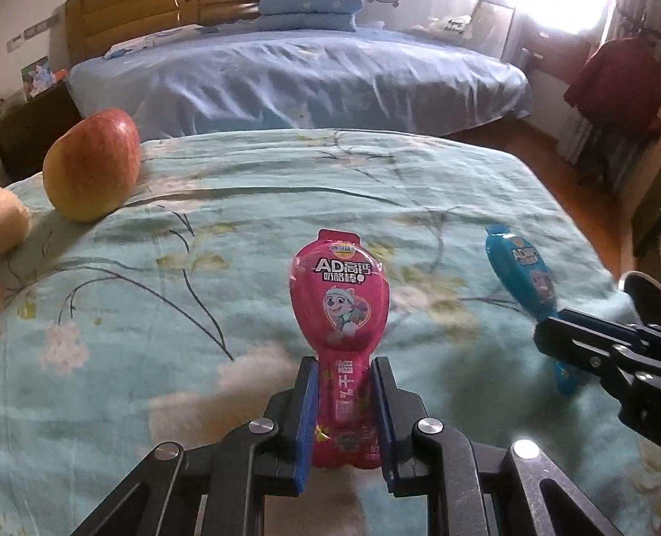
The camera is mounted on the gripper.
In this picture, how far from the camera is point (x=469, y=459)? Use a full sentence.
Point (x=469, y=459) has a depth from the camera of 5.9 cm.

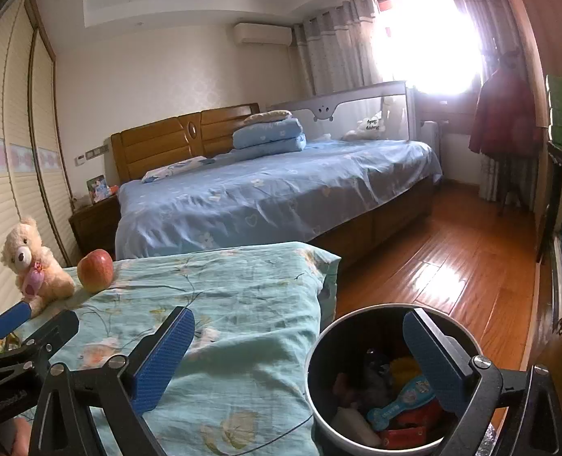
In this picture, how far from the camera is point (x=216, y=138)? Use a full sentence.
Point (x=216, y=138) has a depth from the camera of 257.2 cm.

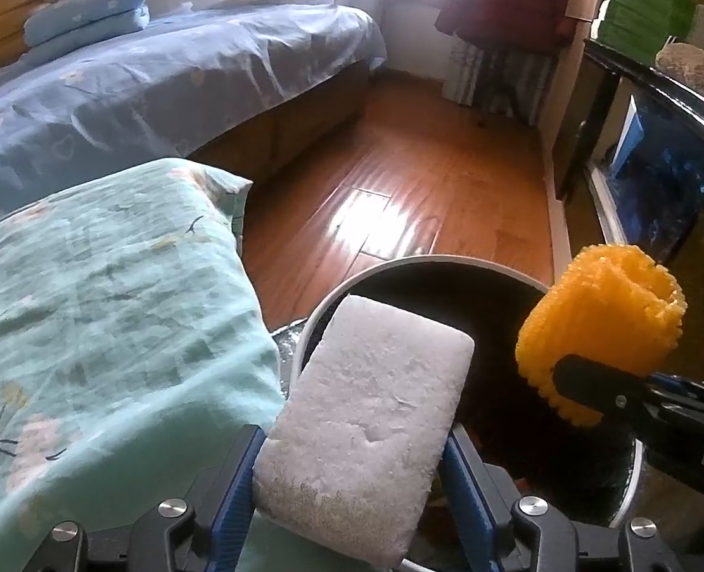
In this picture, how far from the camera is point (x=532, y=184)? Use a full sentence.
Point (x=532, y=184) has a depth from the camera of 139.7 cm.

